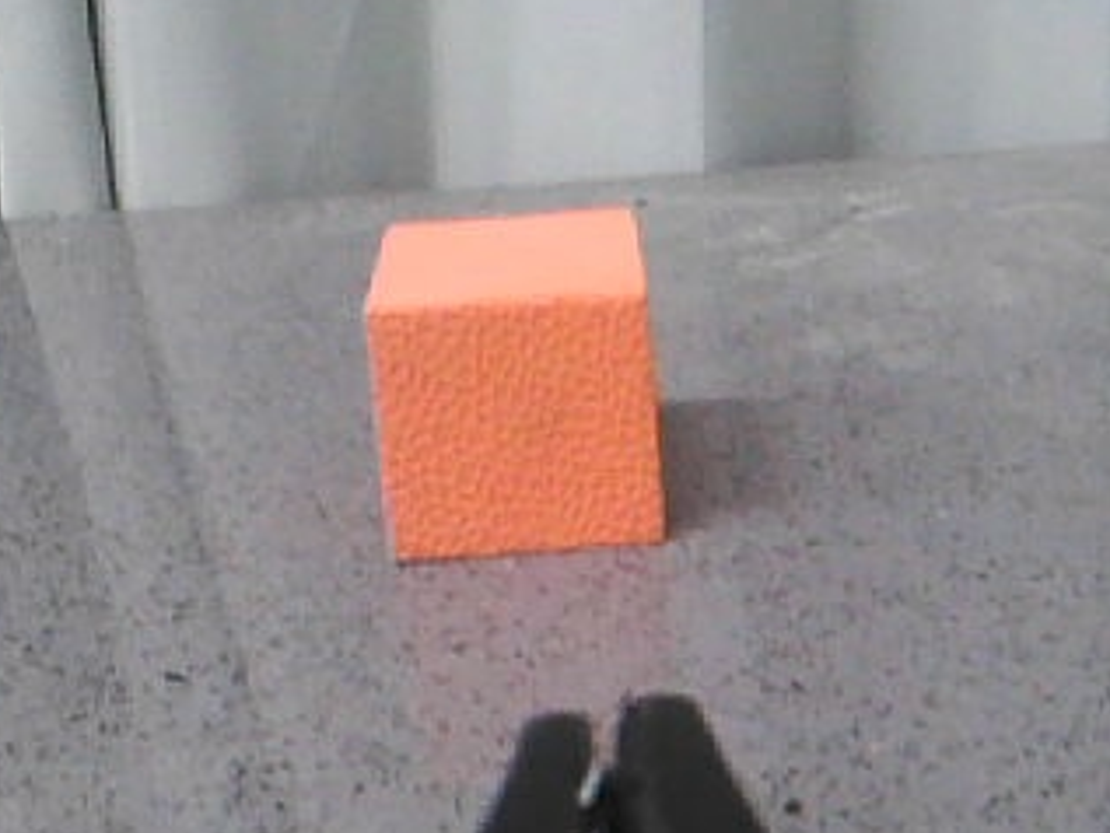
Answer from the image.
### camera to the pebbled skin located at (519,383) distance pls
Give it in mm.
362

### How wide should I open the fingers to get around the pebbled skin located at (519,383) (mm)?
60

